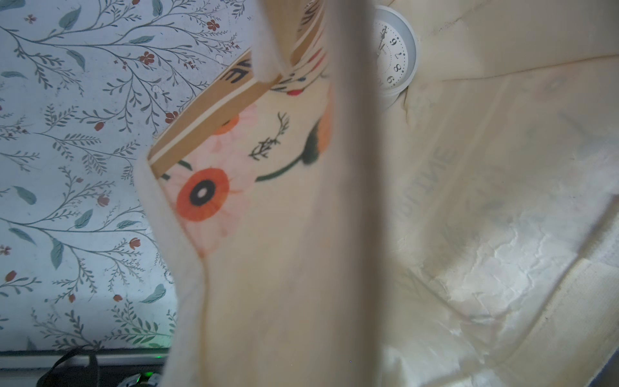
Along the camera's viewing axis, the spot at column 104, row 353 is 23 cm out.
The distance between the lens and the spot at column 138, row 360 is 23 cm.
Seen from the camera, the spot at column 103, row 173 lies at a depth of 24 cm.
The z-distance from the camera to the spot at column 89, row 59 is 25 cm.
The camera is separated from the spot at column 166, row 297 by 25 cm.
